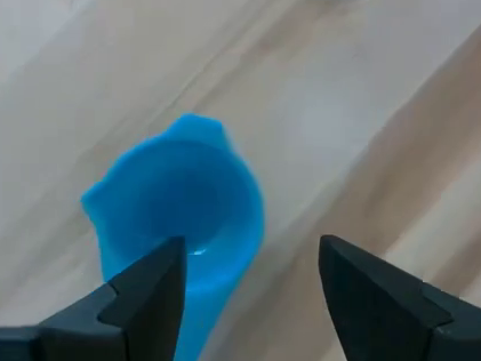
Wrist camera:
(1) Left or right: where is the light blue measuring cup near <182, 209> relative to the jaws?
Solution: Left.
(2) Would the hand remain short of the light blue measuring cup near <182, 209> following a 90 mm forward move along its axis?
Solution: No
